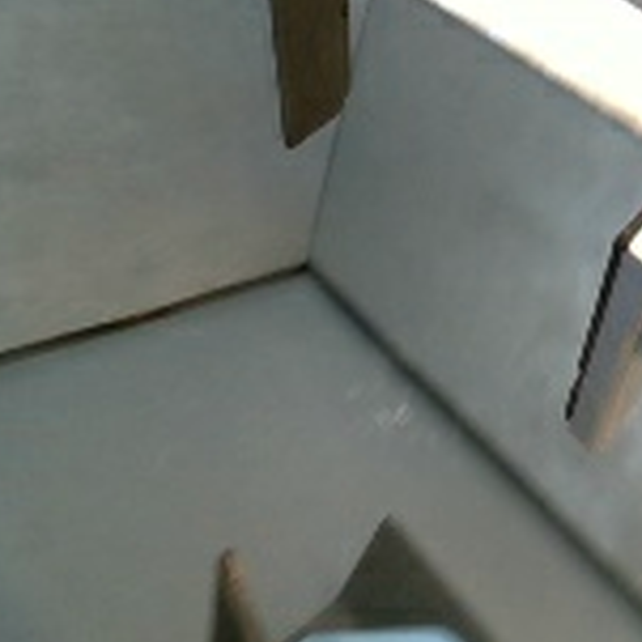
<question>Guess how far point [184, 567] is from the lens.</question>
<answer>It's about 33.0 centimetres away.</answer>
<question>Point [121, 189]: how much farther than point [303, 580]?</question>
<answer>Something like 11.2 centimetres.</answer>
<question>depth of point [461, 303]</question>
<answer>Somewhere near 46.5 centimetres.</answer>
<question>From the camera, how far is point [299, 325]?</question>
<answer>About 49.0 centimetres.</answer>
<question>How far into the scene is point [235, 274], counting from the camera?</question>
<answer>Point [235, 274] sits about 49.1 centimetres away.</answer>
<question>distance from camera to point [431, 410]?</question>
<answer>Depth: 45.3 centimetres.</answer>
